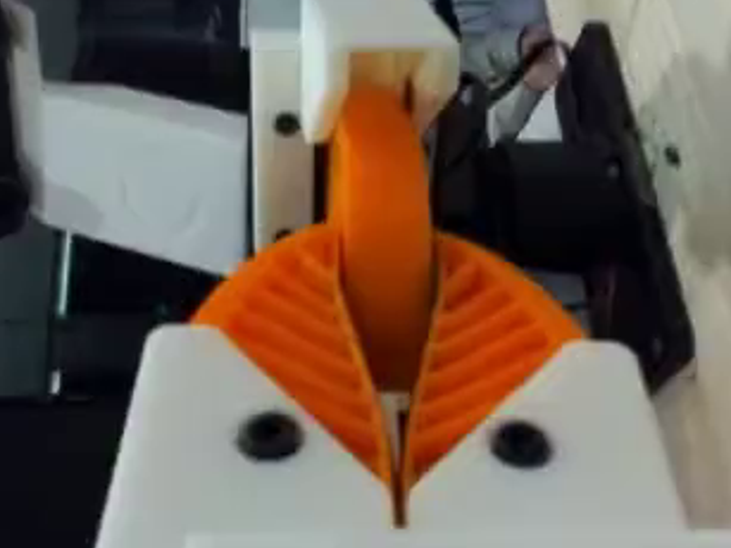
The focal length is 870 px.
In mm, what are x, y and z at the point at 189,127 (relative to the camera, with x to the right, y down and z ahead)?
(-60, -50, 294)

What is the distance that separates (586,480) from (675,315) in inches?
11.52

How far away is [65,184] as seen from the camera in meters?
0.32

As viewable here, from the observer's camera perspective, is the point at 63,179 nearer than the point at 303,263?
No

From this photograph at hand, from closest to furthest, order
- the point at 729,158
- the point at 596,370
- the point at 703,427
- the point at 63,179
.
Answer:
the point at 596,370 < the point at 63,179 < the point at 729,158 < the point at 703,427

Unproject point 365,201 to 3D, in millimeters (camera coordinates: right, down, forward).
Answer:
(0, -15, 177)

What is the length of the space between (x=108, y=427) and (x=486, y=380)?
1836 mm

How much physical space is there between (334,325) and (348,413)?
22mm

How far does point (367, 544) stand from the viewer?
10.9 centimetres

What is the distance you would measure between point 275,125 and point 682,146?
0.22 meters

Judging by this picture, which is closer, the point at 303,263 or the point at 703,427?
the point at 303,263

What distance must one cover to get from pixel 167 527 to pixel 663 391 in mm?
351

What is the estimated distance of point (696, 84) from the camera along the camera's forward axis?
1.256 ft

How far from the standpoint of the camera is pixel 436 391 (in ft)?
0.52

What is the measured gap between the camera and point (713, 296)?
37.7 cm

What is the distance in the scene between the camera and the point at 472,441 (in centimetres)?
14.1

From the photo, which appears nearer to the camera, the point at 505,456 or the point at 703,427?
the point at 505,456

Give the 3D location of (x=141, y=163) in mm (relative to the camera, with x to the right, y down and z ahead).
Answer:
(-78, -39, 305)

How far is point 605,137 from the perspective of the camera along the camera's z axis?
0.46m

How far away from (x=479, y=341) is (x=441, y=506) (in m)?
0.04

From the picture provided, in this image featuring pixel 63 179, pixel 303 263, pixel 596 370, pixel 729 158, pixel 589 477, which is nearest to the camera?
pixel 589 477

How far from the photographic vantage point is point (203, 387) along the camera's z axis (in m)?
0.14

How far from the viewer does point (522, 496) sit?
128mm
